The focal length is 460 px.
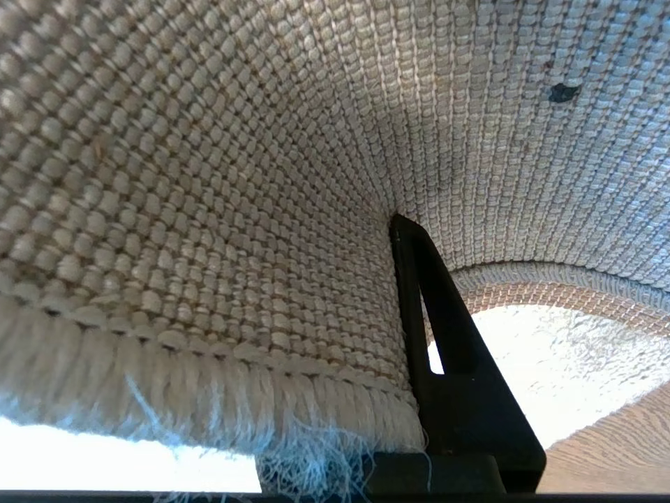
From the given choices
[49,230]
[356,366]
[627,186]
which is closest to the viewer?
[49,230]

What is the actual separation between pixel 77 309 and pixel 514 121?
0.10 meters

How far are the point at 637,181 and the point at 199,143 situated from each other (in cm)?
11.5

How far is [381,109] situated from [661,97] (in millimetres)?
64

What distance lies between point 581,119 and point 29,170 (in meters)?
0.12

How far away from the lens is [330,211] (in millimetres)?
112

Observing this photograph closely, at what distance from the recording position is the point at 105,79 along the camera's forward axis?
66mm

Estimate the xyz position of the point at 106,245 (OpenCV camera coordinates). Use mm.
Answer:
(-35, -1, 68)

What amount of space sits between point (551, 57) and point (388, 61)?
1.42 inches

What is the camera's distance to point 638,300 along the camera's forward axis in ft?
0.52

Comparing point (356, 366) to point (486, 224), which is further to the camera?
point (486, 224)

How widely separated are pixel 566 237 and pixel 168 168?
0.416ft

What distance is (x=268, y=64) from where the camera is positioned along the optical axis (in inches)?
3.42

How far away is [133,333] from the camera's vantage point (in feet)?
0.22

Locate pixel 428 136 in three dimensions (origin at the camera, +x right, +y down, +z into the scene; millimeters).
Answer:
(24, -30, 118)

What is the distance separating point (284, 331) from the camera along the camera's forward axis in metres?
0.09

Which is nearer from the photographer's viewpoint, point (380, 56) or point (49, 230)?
point (49, 230)

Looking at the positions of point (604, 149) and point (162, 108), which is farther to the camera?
point (604, 149)

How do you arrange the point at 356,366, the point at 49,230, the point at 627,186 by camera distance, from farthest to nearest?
the point at 627,186
the point at 356,366
the point at 49,230

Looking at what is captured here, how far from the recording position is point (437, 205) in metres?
0.14

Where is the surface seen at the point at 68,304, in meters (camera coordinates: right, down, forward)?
(-0.037, 0.007, 0.062)

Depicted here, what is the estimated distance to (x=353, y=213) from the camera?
119mm

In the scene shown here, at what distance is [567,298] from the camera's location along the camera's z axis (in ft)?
0.55
